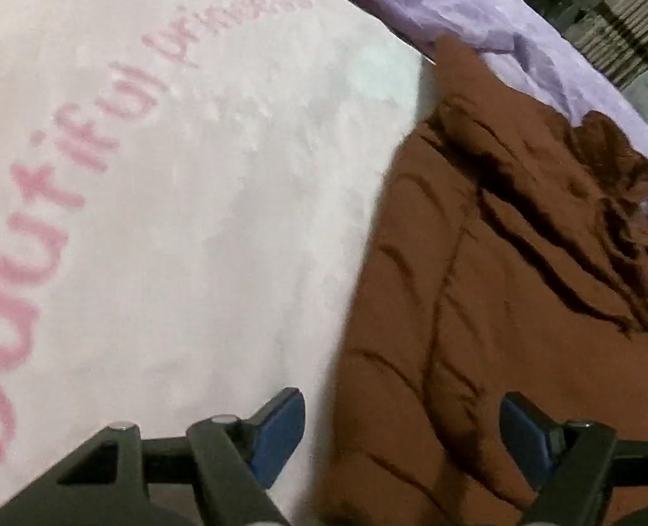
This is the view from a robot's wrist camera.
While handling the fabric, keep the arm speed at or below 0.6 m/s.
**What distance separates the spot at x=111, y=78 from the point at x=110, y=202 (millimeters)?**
75 millimetres.

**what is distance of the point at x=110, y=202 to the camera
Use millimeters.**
165 millimetres.

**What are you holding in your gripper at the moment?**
Nothing visible; the jaws are open

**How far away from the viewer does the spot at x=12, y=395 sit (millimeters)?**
110 millimetres.

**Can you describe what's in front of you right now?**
A white fabric with pink lettering lies on the left, and a rumpled brown padded fabric item lies on the right. Some pale purple fabric shows at the top right. My two dark gripper jaws with blue pads are open at the bottom.

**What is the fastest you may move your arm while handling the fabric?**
I may move my arm at up to 0.6 m/s.

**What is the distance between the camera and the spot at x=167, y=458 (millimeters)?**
91 millimetres.

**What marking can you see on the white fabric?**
Pink cursive-style lettering

